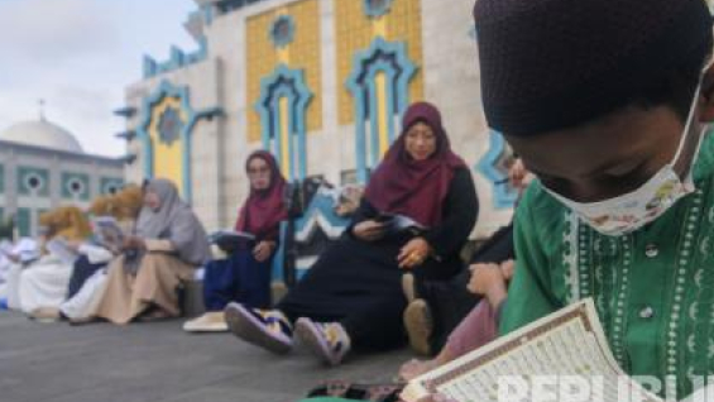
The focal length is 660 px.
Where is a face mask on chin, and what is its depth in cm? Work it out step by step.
Location: (645, 194)
Opposite edges: (594, 229), (707, 129)
Size in pixels = √((707 − 594)² + (229 − 129)²) = 151 px
Actual size ≈ 12.0 cm
Depth = focal length × actual size ÷ size in pixels = 660 × 12.0 ÷ 151 = 52.5 cm
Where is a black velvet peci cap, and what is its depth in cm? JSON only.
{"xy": [585, 25], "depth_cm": 44.5}
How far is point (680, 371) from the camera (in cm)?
51.7
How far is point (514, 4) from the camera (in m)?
0.455
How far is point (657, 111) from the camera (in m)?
0.487
